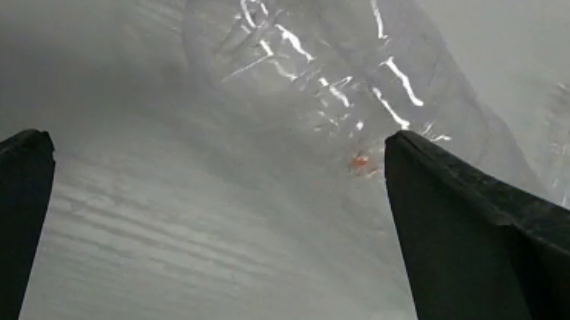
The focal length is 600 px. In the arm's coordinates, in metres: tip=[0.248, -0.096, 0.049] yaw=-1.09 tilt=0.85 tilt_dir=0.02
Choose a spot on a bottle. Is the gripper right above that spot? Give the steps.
Bottle: pixel (314, 43)
Going straight down, the gripper lands at: (163, 115)
Gap right in the picture ≈ 0.054 m
Gap up in the picture ≈ 0.019 m
Picture right, in the arm's axes = (cos(yaw), sin(yaw)) = (cos(-1.09), sin(-1.09)) = (0.462, -0.887)
Picture up, in the arm's axes = (-sin(yaw), cos(yaw)) = (0.887, 0.462)
Move = gap right × picture right + gap up × picture up = 0.054 × (0.462, -0.887) + 0.019 × (0.887, 0.462) = (0.042, -0.039) m
New position = tip + move = (0.248, -0.096) + (0.042, -0.039) = (0.290, -0.135) m
Distance to move = √(0.042² + (-0.039)²) = 0.057 m
Lined up (within 0.02 m)? 0.057 ≥ 0.02, so no
